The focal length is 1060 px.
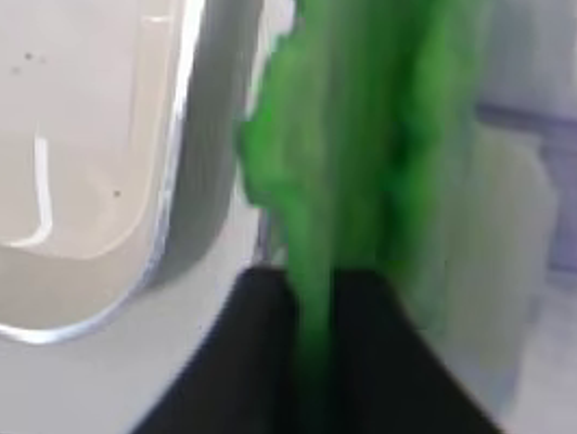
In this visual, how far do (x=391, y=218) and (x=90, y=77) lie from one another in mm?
120

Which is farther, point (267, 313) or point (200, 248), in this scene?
point (200, 248)

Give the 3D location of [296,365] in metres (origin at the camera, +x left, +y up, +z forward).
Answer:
(-0.001, -0.015, 0.107)

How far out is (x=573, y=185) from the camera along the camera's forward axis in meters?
0.228

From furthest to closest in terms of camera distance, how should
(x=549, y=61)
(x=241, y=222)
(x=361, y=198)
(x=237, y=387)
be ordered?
1. (x=241, y=222)
2. (x=549, y=61)
3. (x=361, y=198)
4. (x=237, y=387)

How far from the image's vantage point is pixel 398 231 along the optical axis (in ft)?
0.450

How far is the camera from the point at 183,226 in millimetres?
245

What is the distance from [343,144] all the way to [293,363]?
0.029 m

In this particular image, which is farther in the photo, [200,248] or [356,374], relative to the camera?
[200,248]

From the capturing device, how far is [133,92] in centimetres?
23.6

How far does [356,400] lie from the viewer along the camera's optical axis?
0.296 feet

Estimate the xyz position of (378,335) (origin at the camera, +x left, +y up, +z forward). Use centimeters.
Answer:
(-0.8, -1.1, 10.1)

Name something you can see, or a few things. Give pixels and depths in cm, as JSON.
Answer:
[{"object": "tray", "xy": [178, 68], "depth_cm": 22.0}, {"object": "lettuce", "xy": [363, 90], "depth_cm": 12.6}]

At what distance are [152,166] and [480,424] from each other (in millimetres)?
161

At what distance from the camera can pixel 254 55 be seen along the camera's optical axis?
0.232 meters

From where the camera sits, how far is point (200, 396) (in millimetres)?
91

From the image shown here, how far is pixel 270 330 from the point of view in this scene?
0.335ft
